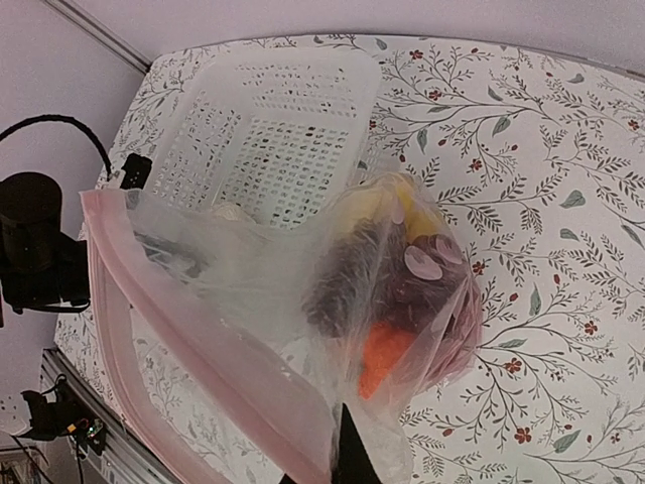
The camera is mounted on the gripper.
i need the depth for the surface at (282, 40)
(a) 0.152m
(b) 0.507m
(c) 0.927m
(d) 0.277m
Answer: (b)
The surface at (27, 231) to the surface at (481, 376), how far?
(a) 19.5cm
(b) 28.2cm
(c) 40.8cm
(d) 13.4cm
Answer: (c)
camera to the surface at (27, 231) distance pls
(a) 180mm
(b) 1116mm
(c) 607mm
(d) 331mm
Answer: (a)
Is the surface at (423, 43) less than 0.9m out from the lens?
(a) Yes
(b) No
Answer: (a)
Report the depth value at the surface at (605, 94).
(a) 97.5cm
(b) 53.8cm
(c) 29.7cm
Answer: (c)
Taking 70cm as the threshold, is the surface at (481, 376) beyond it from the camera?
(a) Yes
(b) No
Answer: (b)
